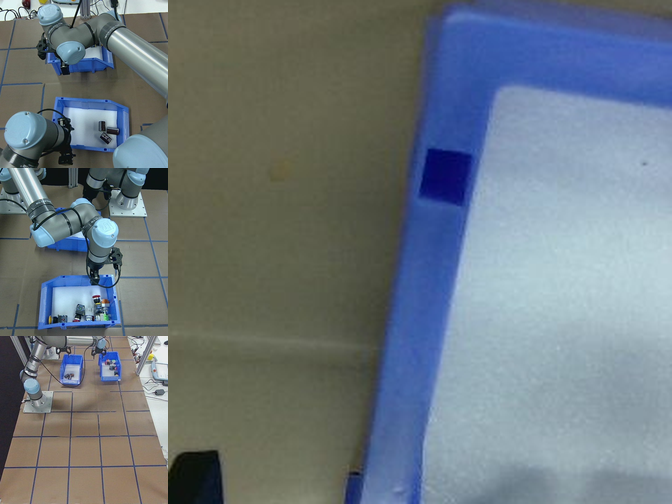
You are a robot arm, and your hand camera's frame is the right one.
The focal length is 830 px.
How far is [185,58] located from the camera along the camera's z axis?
27.5 cm

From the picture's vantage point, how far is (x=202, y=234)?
0.300 m

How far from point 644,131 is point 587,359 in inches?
3.40

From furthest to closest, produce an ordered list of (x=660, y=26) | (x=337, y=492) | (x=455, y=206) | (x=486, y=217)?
(x=337, y=492), (x=486, y=217), (x=660, y=26), (x=455, y=206)

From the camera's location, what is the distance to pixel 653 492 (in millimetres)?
328

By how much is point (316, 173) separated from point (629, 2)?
11.9 centimetres

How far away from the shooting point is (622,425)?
31.9 cm

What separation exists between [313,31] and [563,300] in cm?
12.9

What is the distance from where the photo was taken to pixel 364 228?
298 mm

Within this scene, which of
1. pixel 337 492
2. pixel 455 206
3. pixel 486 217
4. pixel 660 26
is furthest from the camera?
pixel 337 492

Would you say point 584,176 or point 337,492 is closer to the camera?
point 584,176

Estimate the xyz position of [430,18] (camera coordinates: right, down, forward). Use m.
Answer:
(0.004, -0.076, 0.268)

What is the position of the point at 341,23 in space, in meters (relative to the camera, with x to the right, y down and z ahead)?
(-0.026, -0.075, 0.269)

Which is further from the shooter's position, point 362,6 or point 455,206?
point 362,6

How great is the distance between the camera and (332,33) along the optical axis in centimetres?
27.0

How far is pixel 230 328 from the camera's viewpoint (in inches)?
12.43

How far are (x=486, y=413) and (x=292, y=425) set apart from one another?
0.256ft

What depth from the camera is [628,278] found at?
0.298 m

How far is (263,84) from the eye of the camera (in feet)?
0.912

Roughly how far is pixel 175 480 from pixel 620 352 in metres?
0.209

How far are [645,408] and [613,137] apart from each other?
0.105 metres

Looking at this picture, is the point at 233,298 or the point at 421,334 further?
the point at 233,298

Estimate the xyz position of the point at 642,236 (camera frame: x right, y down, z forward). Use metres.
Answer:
(0.077, -0.006, 0.292)
